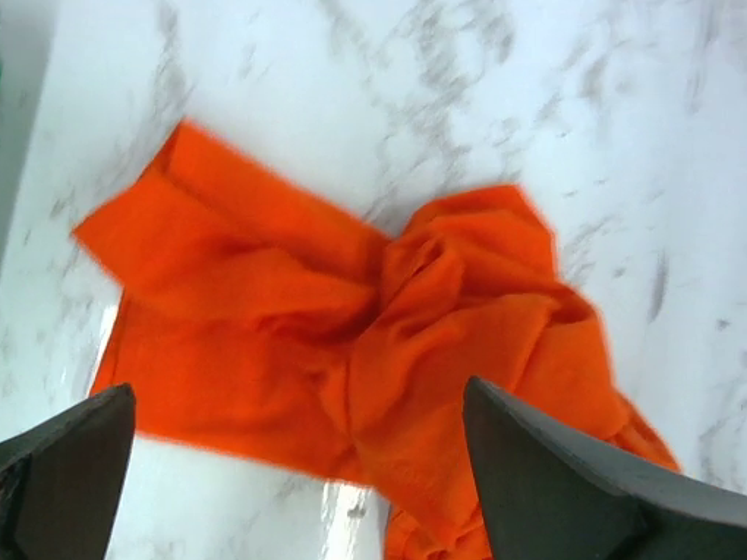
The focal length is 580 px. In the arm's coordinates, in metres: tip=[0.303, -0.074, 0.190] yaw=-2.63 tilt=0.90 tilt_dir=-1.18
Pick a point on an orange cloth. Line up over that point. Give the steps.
Orange cloth: at (289, 337)
Where the gripper would land: (250, 360)
Error right in the image: about 0.019 m
Error up in the image: about 0.013 m
Image right, in the arm's axes = (cos(yaw), sin(yaw)) = (cos(-2.63), sin(-2.63)) = (-0.872, -0.490)
Image up, in the arm's axes = (-sin(yaw), cos(yaw)) = (0.490, -0.872)
Move = error right * image right + error up * image up = 0.019 * (-0.872, -0.490) + 0.013 * (0.490, -0.872) = (-0.010, -0.021) m
Goal = tip + move = (0.303, -0.074) + (-0.010, -0.021) = (0.293, -0.095) m
Distance to move = sqrt((-0.010)^2 + (-0.021)^2) = 0.023 m
Lined up before the move (within 0.02 m)? 0.023 >= 0.02, so no
